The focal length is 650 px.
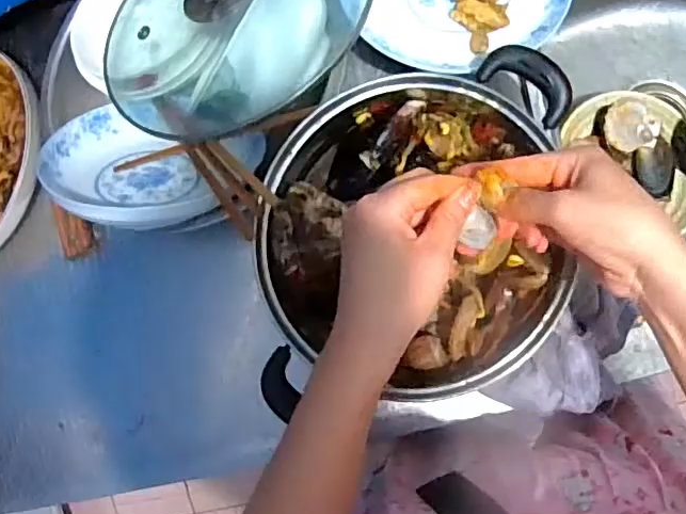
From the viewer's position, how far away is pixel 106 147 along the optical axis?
564 mm

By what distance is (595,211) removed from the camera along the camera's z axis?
31.6 cm

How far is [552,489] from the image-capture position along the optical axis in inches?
15.21

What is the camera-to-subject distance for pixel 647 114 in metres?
0.683

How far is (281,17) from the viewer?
46.7 centimetres

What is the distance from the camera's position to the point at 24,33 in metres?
0.652

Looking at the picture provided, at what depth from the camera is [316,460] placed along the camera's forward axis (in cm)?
34.6

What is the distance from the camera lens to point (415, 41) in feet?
1.708
